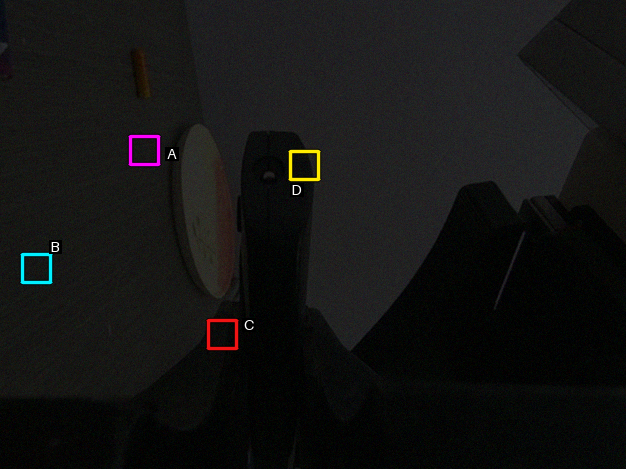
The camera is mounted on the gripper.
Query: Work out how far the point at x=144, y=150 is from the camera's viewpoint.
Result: 43.9 cm
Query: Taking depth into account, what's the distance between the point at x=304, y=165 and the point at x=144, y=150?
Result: 38.4 cm
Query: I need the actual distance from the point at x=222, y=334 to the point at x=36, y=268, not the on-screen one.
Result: 20.3 cm
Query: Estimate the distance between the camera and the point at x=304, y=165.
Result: 9.2 cm
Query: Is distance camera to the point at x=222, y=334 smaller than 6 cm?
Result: no
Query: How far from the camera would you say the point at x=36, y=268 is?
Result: 26.5 cm
